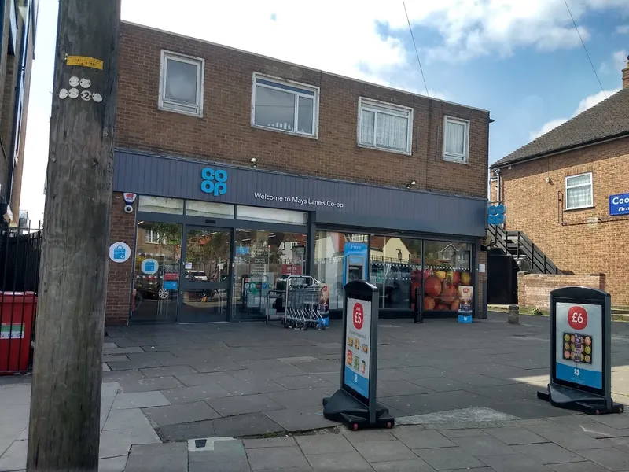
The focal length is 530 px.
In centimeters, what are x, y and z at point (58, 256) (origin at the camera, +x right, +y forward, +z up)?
(-154, 317, -12)

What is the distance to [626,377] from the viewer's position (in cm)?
818

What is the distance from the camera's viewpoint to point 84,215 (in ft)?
10.6

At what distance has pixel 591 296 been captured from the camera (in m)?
6.24

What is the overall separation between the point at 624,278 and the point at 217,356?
56.3 feet

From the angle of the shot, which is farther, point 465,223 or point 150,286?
point 465,223

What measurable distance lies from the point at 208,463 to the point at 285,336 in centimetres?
702

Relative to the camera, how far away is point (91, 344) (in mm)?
3215

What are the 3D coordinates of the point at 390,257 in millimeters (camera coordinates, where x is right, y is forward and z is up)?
(2243, 15602, -639)

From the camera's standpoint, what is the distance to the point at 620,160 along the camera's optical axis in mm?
20031

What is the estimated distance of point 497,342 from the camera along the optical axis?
456 inches

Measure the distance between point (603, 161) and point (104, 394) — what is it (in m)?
20.6

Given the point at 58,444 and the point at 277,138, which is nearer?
the point at 58,444

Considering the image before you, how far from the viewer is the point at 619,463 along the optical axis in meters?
4.44

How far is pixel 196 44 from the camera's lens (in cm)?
1267

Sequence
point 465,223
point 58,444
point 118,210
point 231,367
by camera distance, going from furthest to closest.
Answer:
point 465,223
point 118,210
point 231,367
point 58,444

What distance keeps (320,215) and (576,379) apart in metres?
8.49

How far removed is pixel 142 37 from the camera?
12.1m

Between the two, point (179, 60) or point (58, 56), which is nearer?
point (58, 56)

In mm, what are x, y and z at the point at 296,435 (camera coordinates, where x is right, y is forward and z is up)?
(-174, 4957, -1873)

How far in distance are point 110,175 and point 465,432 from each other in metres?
4.06

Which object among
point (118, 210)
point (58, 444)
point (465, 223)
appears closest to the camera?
point (58, 444)

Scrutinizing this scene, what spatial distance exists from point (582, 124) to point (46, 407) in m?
25.2
